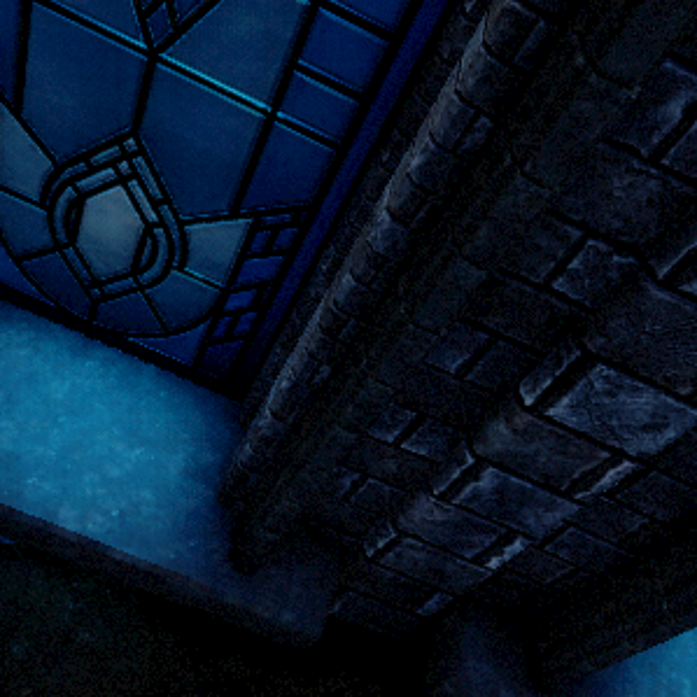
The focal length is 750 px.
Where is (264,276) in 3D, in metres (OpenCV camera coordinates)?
(-0.29, -0.22, 2.57)

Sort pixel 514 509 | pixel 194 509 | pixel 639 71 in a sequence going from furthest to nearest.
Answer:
1. pixel 194 509
2. pixel 514 509
3. pixel 639 71

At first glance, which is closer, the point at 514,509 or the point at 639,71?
the point at 639,71

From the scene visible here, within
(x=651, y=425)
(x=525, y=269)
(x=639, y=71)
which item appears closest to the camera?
(x=639, y=71)

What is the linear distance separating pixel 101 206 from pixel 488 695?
2232mm

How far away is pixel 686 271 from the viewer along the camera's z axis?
1.81 meters

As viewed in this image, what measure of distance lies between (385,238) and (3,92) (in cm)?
128

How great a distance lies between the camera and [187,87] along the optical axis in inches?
86.4

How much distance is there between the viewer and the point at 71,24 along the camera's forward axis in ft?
6.96

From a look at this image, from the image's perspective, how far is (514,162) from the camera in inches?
59.5

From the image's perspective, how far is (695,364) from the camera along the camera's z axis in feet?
6.47

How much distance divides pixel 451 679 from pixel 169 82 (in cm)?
223

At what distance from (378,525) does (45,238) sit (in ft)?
5.15

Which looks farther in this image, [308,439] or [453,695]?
[453,695]

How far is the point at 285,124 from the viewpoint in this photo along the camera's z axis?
2.23 metres

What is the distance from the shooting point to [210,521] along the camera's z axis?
265cm

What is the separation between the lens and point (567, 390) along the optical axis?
208 centimetres

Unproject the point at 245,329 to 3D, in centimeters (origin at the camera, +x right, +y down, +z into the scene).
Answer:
(-38, -5, 274)

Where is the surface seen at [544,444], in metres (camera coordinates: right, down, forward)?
(0.55, 0.29, 2.23)

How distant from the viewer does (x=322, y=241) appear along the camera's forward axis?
8.05ft

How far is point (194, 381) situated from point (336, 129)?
3.88ft

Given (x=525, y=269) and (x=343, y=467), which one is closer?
(x=525, y=269)

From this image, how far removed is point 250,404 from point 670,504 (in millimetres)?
1465
